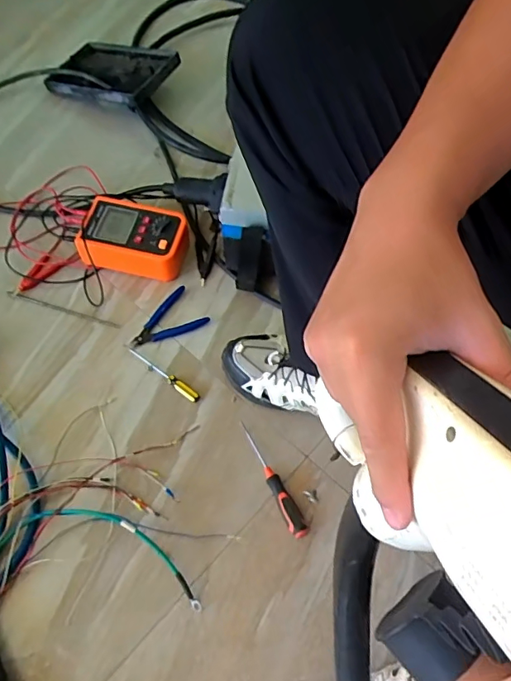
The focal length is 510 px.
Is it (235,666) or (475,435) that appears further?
(235,666)

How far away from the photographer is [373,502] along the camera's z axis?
302 millimetres

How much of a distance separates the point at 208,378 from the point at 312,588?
314 millimetres

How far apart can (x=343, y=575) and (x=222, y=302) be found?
1.628ft

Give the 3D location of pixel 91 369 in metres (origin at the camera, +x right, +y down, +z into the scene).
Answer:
(-0.249, 0.044, 0.768)

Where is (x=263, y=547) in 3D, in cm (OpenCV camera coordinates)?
(1.0, 26.1, 63.8)

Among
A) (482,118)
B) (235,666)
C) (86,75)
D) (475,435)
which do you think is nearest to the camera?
(475,435)

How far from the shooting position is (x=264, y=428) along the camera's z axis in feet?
2.366

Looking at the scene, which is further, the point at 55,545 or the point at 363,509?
the point at 55,545

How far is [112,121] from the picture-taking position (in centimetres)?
100.2

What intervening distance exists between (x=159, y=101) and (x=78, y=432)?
0.679 meters

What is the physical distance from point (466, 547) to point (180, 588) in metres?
0.518

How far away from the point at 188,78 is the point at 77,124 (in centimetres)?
24.9

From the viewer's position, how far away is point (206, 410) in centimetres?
73.4

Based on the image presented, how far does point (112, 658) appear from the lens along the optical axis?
58.8 centimetres

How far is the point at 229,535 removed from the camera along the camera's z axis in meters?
0.646

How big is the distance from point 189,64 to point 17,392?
2.476 feet

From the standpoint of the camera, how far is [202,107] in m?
1.045

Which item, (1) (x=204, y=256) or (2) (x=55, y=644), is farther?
(1) (x=204, y=256)

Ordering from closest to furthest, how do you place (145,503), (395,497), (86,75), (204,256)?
(395,497) → (145,503) → (204,256) → (86,75)

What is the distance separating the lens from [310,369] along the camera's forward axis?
604 mm

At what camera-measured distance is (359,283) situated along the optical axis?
22.9 cm

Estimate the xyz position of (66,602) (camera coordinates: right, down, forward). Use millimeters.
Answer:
(-228, 317, 612)
